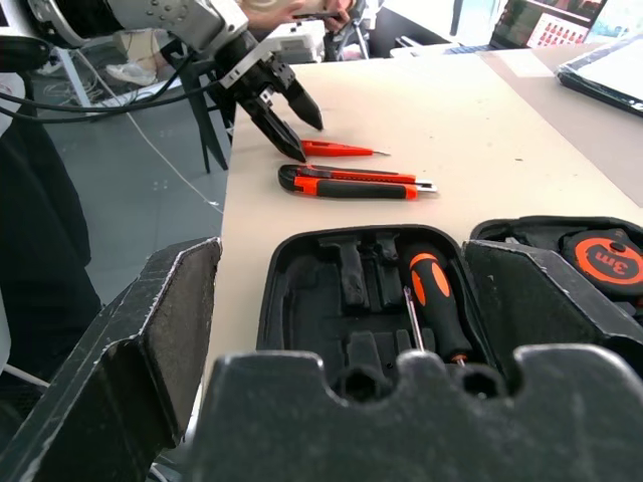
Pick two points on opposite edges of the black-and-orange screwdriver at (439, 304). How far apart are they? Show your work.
Real size ~ 2.5 cm
Endpoints: (418, 312), (454, 300)
Size in pixels = sqrt((454 - 418)**2 + (312 - 300)**2) = 38 px
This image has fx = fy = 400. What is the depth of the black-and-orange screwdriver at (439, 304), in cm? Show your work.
Depth = focal length * real size / size in pixels = 400 * 2.5 / 38 = 26.3 cm
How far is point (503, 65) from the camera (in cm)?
62.2
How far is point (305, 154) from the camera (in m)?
0.445
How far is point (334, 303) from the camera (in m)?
0.288
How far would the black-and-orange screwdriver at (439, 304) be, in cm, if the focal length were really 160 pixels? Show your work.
Depth = focal length * real size / size in pixels = 160 * 2.5 / 38 = 10.5 cm
